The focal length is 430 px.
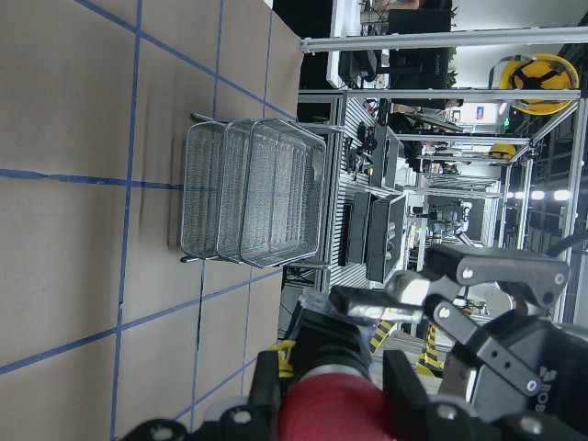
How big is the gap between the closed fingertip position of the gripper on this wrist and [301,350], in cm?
1.4

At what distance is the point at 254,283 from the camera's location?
117.1cm

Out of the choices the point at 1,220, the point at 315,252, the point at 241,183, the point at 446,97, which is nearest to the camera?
the point at 1,220

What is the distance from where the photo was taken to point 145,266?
74.3 centimetres

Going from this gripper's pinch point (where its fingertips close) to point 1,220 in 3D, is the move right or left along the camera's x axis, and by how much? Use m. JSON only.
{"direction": "left", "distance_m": 0.357}

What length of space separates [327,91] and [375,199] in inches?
23.52

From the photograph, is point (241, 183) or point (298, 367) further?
point (241, 183)

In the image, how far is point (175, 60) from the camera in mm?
760

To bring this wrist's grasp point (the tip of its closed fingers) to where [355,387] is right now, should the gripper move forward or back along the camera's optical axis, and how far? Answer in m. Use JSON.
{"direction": "back", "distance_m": 0.034}

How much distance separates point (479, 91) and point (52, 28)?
1.53m

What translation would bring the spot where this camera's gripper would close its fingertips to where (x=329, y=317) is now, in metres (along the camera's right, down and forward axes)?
(0.001, -0.018, 0.017)

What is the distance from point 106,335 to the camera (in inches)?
26.53

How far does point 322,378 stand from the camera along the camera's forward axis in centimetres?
13.2

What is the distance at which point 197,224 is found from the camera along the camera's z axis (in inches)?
32.22

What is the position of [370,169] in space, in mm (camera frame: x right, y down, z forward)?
(391, -278, 2247)

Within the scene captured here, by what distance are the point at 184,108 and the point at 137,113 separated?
12.9 centimetres

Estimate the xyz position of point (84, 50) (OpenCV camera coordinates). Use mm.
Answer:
(-288, -235, 579)

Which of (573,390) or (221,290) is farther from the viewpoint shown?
(221,290)

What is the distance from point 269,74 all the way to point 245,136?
421mm

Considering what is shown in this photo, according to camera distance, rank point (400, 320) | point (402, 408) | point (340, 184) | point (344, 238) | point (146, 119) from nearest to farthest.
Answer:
point (402, 408) < point (400, 320) < point (146, 119) < point (340, 184) < point (344, 238)

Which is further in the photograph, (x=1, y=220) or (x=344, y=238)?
(x=344, y=238)

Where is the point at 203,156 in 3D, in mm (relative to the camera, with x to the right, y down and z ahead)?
(-178, -125, 814)

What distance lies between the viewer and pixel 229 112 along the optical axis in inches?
37.38

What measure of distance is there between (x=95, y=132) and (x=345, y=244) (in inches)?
61.28

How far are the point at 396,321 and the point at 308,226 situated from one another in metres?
0.83

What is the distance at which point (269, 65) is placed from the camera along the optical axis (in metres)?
1.11

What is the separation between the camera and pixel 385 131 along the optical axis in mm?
2483
